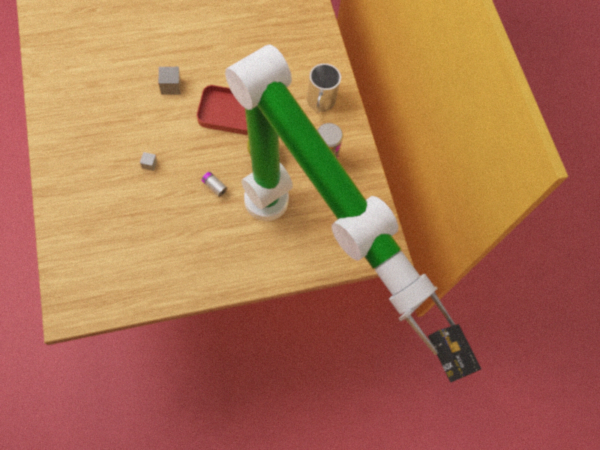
The distance between the lens and the battery at x=214, y=184 is 1.5 meters.
The image puts the box at x=454, y=352 at a depth of 1.1 meters.
From the camera's viewpoint, the closer of pixel x=7, y=37 and the cube at x=169, y=80 is the cube at x=169, y=80.
The cube at x=169, y=80 and the mug at x=323, y=80 sit about 0.4 meters from each other.
